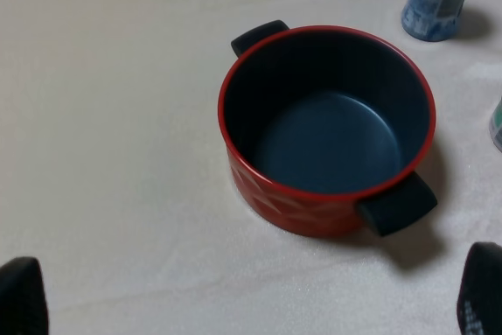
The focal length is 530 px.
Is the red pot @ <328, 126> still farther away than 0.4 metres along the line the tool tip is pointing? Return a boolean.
False
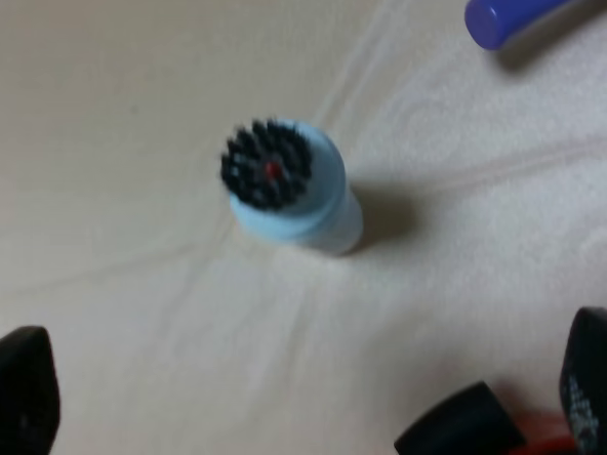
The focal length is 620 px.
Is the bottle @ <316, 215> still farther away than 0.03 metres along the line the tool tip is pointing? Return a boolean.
True
